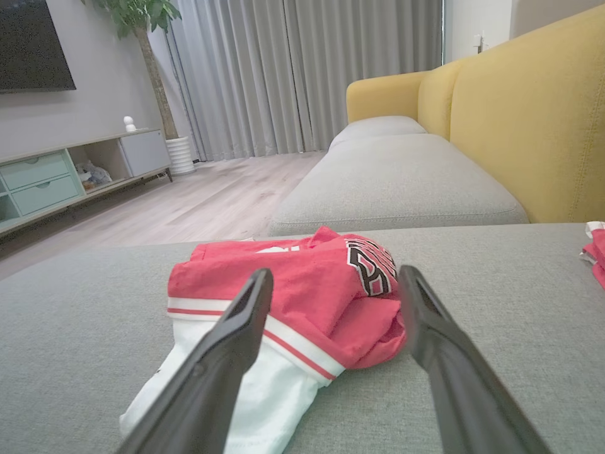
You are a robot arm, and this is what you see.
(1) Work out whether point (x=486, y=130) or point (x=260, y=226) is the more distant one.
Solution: point (x=260, y=226)
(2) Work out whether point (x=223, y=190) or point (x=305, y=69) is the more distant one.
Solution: point (x=305, y=69)
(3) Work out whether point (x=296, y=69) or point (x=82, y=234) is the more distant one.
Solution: point (x=296, y=69)
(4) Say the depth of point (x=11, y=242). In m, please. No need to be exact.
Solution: 2.1 m
